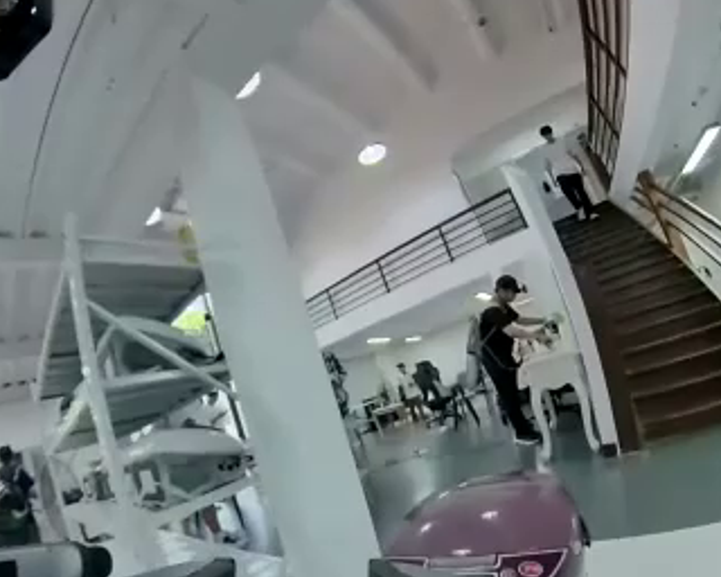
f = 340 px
**I'm trying to figure out if the spot at pixel <43, 548> or the spot at pixel <366, 129> is closer to the camera. Which?**
spot at pixel <43, 548>

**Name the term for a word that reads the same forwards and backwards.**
A word that reads the same in both directions is called a palindrome.

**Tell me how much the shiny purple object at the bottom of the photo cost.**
The photo doesn't show what the purple object cost, so I can't tell.

**how far is the spot @ <490, 537> from the spot at pixel <138, 463> in real life
Report lengths in feet. A rough figure will do. Leave out the unit.**
3

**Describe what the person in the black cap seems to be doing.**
They seem to be handling or arranging something on top of a white table with curved legs.

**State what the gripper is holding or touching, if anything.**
I can't clearly see the gripper holding anything, though its contact with nearby objects is hard to judge from this view.

